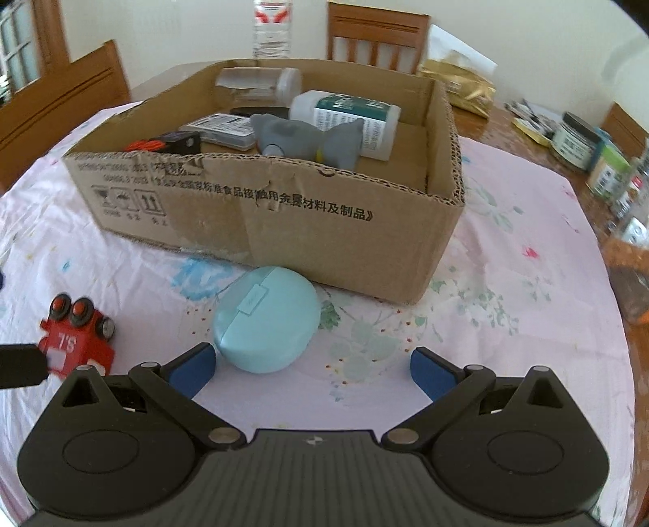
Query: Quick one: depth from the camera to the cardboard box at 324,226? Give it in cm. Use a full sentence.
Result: The range from the camera to the cardboard box at 324,226 is 13.2 cm.
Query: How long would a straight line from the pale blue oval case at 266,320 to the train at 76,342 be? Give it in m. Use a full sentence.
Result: A straight line from the pale blue oval case at 266,320 to the train at 76,342 would be 0.103 m long.
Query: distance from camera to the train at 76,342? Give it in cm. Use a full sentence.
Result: Seen from the camera, the train at 76,342 lies at a depth of 11.7 cm.
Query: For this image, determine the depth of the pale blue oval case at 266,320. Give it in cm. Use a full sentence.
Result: The pale blue oval case at 266,320 has a depth from the camera of 13.8 cm.
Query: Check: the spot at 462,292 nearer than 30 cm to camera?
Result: Yes
